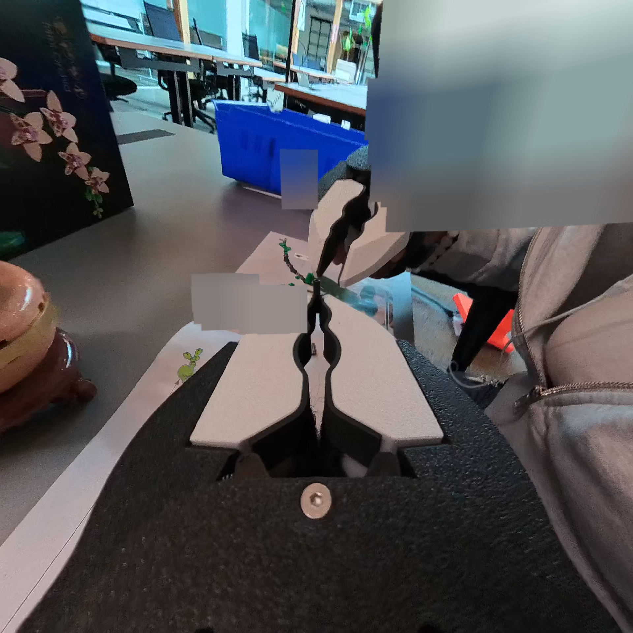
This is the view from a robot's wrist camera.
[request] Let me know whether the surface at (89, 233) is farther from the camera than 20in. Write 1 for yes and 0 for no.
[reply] 0
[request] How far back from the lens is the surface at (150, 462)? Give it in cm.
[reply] 6.0cm
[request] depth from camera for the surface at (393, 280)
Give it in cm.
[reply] 33.9cm
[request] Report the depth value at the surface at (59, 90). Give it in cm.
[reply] 23.0cm
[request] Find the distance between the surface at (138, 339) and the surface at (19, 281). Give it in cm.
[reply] 8.1cm
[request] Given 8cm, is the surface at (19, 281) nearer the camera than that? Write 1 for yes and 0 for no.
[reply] 0
